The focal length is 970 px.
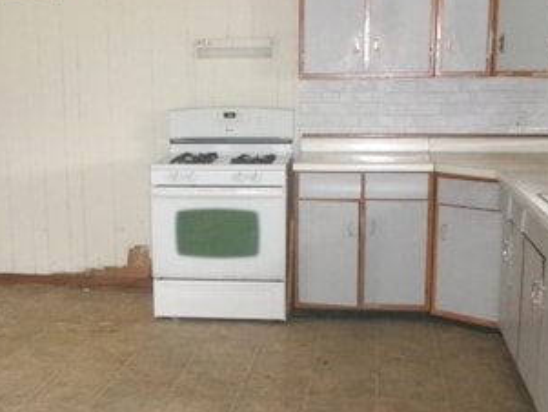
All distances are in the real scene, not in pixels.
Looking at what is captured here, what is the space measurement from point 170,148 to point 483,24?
6.16ft

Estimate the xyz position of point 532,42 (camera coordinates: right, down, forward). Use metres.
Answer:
(1.29, -0.81, 5.05)

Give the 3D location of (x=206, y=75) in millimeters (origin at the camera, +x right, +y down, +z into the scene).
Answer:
(-403, -769, 5770)

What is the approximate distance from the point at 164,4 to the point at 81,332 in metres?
2.03

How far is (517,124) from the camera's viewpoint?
556 centimetres

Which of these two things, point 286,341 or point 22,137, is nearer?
point 286,341

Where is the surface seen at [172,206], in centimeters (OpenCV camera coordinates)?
(-54, 1, 512)

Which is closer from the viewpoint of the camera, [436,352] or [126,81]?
[436,352]

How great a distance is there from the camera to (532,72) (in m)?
5.05

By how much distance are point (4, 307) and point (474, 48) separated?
2961 millimetres

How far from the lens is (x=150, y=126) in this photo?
5848 millimetres

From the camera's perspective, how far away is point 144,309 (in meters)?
5.44

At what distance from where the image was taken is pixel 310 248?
518cm

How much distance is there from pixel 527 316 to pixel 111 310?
7.95ft

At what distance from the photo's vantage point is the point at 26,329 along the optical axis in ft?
16.4

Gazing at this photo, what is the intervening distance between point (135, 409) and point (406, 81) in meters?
2.65

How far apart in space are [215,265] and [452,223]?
1239 mm

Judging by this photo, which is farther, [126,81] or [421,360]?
[126,81]

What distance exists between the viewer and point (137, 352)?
4.62m

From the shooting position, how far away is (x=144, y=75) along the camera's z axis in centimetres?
580

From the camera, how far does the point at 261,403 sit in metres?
3.96
